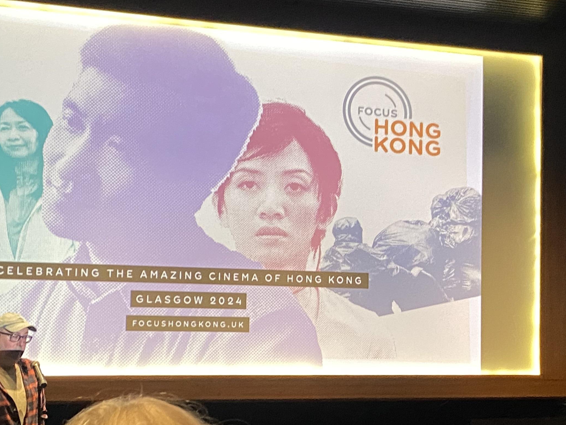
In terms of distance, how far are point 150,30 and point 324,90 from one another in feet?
4.22

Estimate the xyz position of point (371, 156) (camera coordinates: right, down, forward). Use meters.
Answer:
(0.64, -0.40, 7.09)

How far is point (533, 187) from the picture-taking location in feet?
24.7

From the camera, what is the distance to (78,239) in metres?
6.35

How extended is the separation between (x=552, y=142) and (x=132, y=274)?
11.1 feet

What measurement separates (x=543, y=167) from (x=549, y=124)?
35 cm

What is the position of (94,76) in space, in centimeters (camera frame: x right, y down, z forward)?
(-125, -89, 648)

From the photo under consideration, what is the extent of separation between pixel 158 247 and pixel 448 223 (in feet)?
7.14

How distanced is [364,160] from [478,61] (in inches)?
49.1

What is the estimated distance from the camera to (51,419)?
6225 millimetres

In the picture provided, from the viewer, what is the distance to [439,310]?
7.18 meters

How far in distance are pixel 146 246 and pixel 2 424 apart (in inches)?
80.6

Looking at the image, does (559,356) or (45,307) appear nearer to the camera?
(45,307)

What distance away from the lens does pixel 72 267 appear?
632 centimetres

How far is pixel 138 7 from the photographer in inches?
261

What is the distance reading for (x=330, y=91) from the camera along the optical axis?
23.0 feet

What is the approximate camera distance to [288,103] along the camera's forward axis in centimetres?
689

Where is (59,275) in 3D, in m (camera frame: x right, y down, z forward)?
(-1.43, 0.40, 6.29)

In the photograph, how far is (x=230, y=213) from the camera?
672 cm
